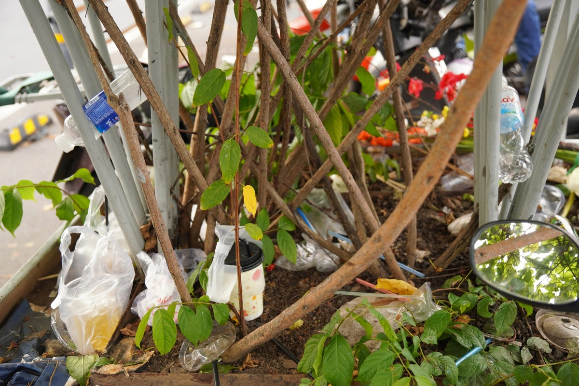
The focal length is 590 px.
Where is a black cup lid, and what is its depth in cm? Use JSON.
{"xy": [246, 255], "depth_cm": 107.4}
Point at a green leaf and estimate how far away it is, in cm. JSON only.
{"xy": [249, 28], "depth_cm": 85.0}
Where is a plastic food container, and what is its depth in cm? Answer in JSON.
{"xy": [248, 279], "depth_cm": 108.0}
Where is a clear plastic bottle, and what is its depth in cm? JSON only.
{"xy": [512, 140], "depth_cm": 113.0}
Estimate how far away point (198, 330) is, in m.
0.92
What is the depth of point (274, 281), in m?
1.24
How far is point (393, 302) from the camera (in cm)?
110.0
